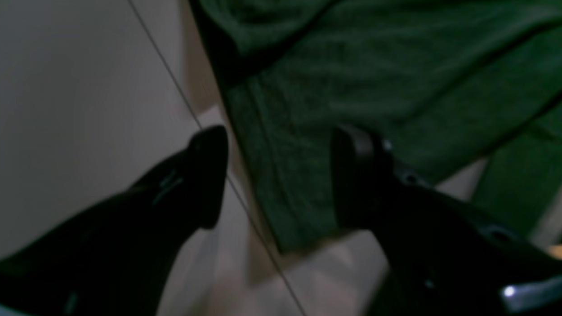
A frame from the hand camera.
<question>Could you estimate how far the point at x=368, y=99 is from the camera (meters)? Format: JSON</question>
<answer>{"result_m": 0.183}</answer>
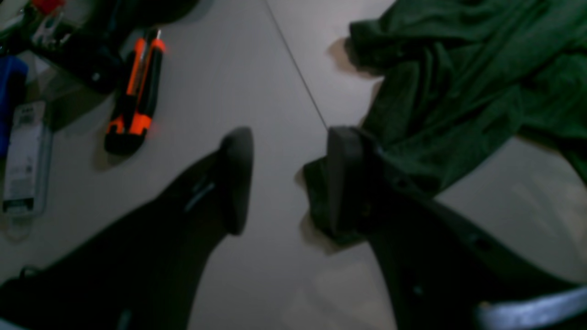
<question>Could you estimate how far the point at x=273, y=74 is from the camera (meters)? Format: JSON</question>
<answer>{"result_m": 0.301}</answer>
